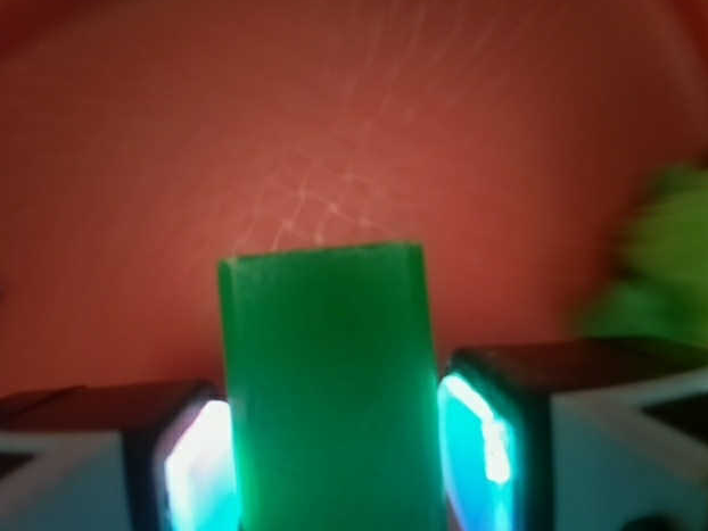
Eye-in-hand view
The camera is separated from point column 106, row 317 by 3.7 inches.
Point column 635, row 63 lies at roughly 4.2 inches from the camera.
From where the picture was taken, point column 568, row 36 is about 4.1 inches away.
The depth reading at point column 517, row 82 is 4.0 inches.
